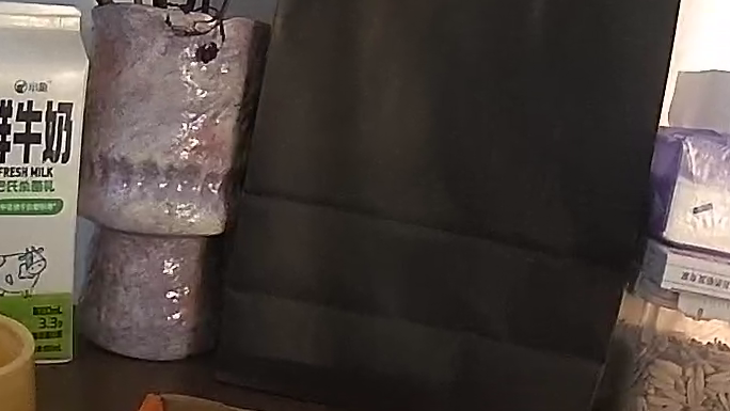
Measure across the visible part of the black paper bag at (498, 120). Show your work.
Physical size ≈ 24.9 cm
Opposite edges: (265, 74), (651, 151)
Apparent size = √((651 - 265)² + (151 - 74)²) = 394 px
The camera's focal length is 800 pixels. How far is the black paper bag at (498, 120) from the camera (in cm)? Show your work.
Distance = focal length · physical size / apparent size = 800 · 24.9 / 394 = 50.6 cm
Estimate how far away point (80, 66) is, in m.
0.460
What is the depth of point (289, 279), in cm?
52.2
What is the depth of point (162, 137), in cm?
49.0
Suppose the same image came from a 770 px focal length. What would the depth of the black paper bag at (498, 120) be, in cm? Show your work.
Distance = focal length · physical size / apparent size = 770 · 24.9 / 394 = 48.7 cm
